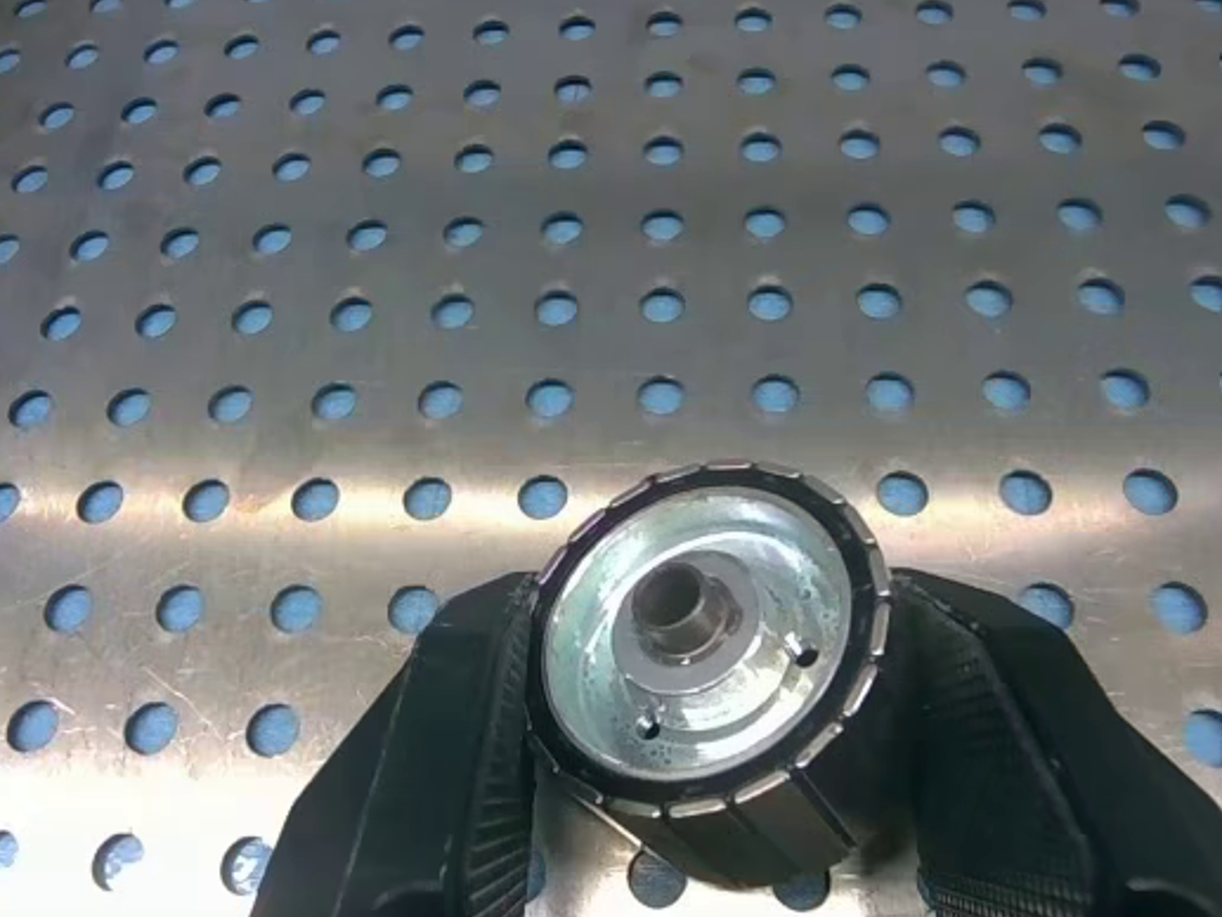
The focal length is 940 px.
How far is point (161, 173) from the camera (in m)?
0.162
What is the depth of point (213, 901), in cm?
10.5
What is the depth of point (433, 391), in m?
0.138
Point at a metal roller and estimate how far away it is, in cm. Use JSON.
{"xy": [712, 696], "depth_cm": 8.5}
